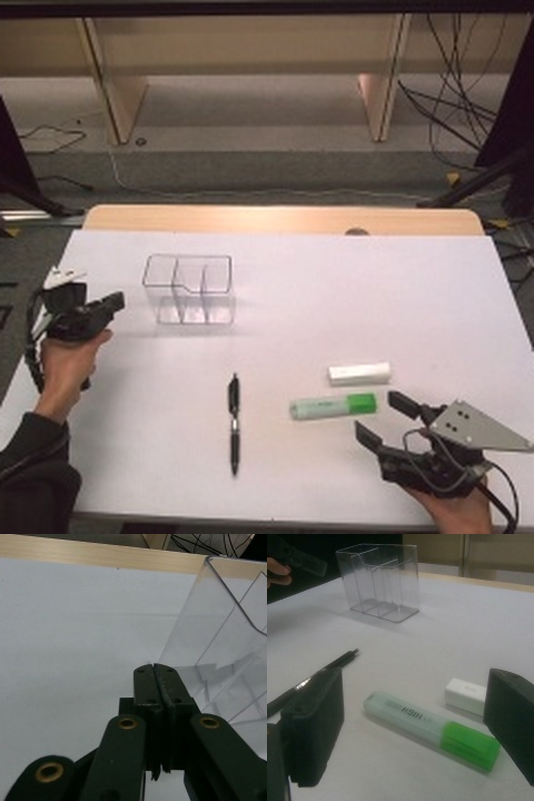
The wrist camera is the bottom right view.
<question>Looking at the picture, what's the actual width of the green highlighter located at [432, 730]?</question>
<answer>2.2 cm.</answer>
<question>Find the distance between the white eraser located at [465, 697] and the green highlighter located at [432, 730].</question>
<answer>4.4 cm.</answer>
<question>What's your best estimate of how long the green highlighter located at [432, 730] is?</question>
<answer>11.8 cm.</answer>
